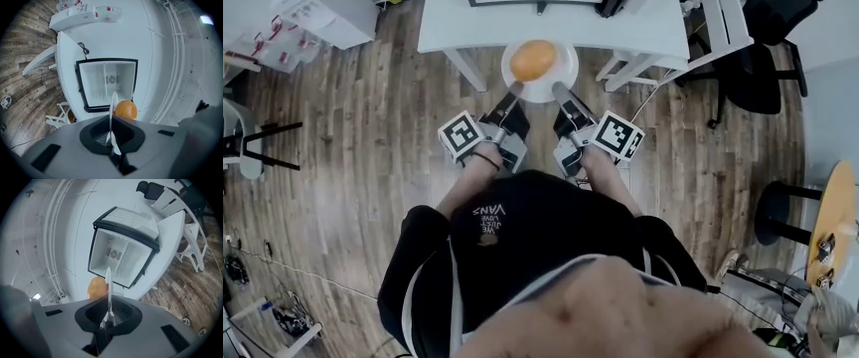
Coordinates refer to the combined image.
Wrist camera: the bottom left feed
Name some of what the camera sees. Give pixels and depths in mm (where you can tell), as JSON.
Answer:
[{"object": "fridge", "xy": [122, 257]}, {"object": "food", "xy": [97, 287], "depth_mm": 144}, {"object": "plate", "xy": [108, 280]}]

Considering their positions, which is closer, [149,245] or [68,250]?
[149,245]

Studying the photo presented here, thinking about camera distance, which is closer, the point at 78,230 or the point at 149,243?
the point at 149,243

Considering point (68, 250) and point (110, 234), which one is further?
point (68, 250)

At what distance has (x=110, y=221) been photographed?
271 mm

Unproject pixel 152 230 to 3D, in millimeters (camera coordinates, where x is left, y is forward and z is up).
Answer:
(-250, 221, 227)

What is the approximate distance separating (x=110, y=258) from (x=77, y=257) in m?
1.095

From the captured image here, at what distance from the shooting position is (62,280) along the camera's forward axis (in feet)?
6.634

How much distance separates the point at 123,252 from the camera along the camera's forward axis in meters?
0.399

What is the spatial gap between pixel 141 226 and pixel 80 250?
1.313 m

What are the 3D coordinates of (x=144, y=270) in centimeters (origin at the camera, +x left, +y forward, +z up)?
(-28.0, 38.7, -0.9)

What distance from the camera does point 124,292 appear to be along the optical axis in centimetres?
61.7

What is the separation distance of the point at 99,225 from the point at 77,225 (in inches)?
45.44

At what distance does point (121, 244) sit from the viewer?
1.731ft

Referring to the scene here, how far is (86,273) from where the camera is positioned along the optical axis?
140.7 cm

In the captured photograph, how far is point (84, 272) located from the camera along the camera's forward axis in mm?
1423

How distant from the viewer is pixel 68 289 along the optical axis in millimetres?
2203

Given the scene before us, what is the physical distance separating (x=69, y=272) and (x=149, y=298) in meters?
2.492
